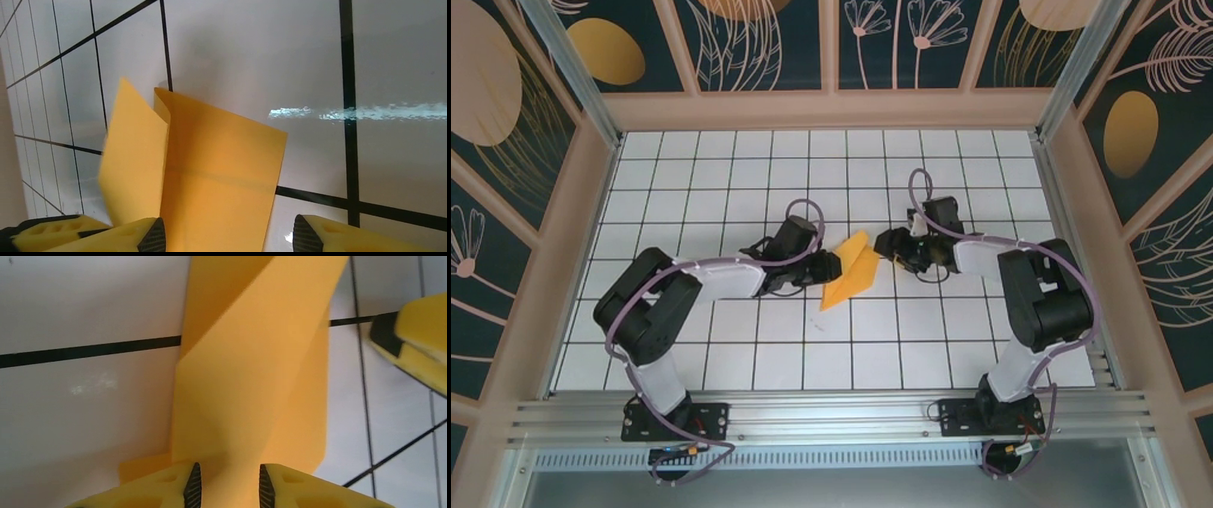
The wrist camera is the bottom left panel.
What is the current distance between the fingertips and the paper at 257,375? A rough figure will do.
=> 4 cm
